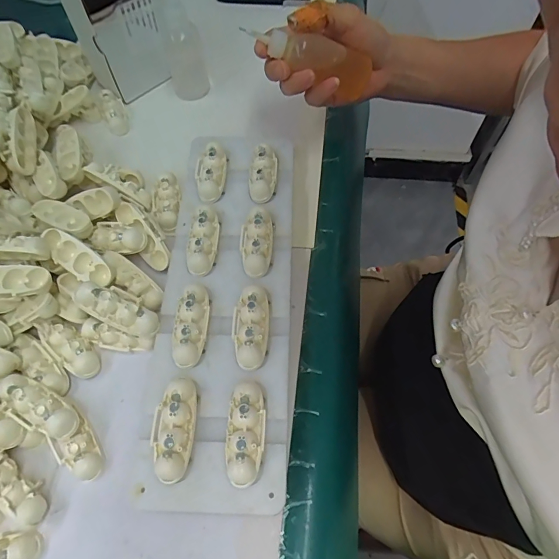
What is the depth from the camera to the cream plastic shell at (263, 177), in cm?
35.7
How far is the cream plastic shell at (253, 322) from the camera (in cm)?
29.1
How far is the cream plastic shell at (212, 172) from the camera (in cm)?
35.9
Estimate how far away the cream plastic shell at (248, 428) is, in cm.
25.8
